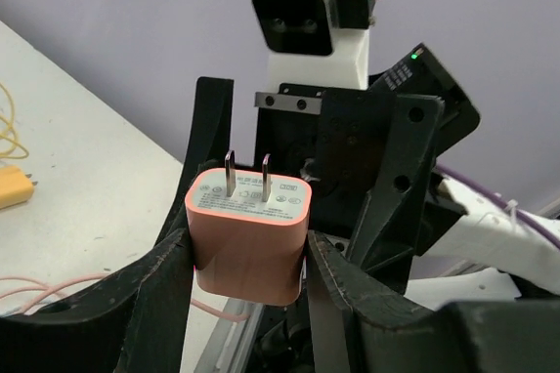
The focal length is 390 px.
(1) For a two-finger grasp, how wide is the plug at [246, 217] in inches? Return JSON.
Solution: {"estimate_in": 1.6}
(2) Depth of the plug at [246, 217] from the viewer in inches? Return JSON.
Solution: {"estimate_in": 4.9}
